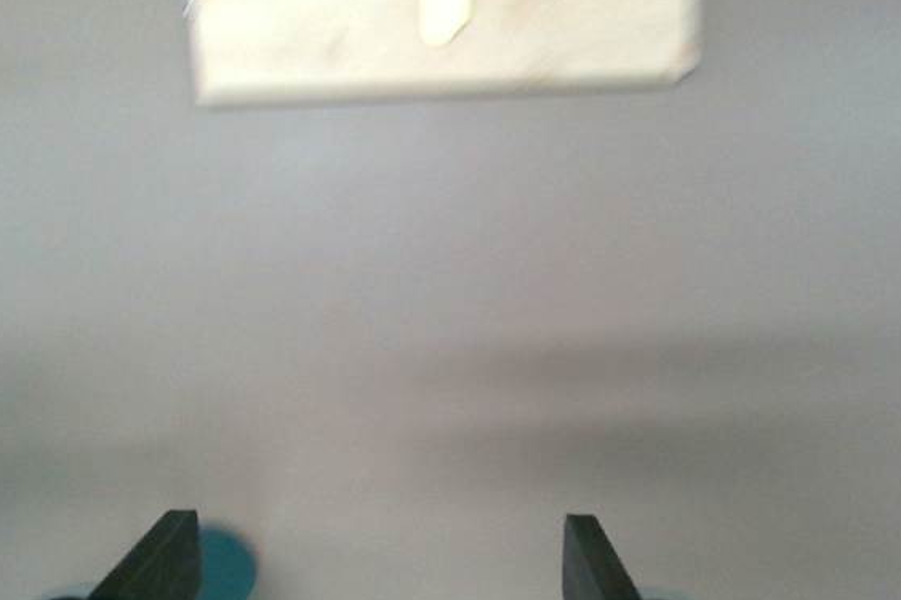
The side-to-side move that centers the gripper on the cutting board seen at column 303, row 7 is 7.4 centimetres to the left.
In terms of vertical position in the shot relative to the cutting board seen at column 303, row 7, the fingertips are further down.
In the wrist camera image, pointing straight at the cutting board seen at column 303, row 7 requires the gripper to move up.
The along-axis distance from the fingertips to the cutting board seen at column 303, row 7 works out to 29.0 centimetres.
